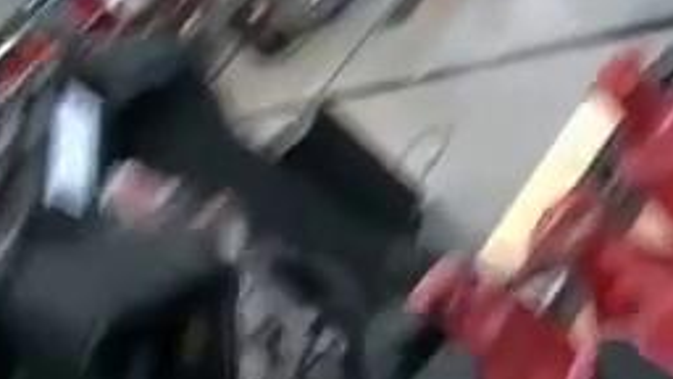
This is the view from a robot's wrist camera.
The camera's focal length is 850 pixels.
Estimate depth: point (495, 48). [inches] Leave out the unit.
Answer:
143.6
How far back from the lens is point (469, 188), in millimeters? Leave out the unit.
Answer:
2957
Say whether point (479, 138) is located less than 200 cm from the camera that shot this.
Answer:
no
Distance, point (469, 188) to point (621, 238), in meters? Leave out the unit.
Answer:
2.606
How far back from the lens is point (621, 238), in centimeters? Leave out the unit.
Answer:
37.4
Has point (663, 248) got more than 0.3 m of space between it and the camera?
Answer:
yes
